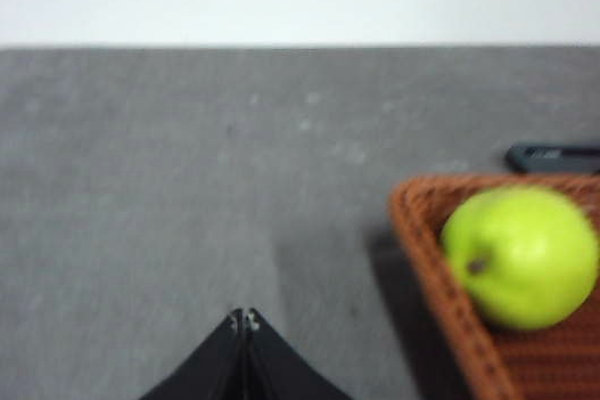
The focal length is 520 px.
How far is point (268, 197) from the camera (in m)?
0.405
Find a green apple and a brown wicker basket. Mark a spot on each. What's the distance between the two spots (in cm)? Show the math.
Green apple: pixel (520, 244), depth ≈ 23.5 cm
Brown wicker basket: pixel (535, 380), depth ≈ 24.8 cm
Difference across the image ≈ 6.7 cm
Depth difference = 24.8 − 23.5 = 1.3 cm
Distance = √(difference across the image² + depth difference²) = √(6.7² + 1.3²) = 6.8 cm
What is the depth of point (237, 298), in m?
0.313
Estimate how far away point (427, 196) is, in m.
0.303
